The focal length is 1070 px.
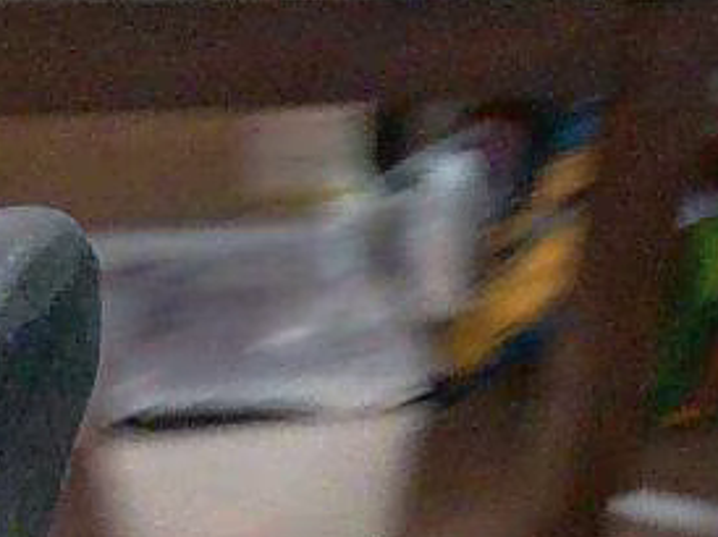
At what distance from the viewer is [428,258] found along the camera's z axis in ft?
3.693

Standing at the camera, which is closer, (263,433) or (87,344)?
(87,344)

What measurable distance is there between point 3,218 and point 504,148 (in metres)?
0.997

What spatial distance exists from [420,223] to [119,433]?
37.3 cm

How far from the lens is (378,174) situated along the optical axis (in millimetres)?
1180

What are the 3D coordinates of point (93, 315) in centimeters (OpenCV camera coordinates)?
(-2.6, 0.4, 10.3)

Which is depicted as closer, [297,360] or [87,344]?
[87,344]

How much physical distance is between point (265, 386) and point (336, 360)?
74mm

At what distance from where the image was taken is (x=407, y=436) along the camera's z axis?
41.36 inches

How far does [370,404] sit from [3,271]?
932 mm

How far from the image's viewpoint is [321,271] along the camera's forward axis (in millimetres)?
1124

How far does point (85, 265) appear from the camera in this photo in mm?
100

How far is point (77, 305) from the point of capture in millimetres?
97

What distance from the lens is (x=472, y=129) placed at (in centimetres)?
107.3

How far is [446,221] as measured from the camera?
1105 millimetres

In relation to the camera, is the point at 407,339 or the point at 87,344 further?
the point at 407,339

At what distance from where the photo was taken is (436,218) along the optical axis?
1106 millimetres

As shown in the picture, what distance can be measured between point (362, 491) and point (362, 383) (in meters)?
0.157

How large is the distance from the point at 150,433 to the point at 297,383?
0.140m

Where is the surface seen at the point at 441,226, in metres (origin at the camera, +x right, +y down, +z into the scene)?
(0.087, -0.045, 1.108)

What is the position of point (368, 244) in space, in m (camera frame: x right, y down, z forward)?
(0.011, -0.026, 1.158)
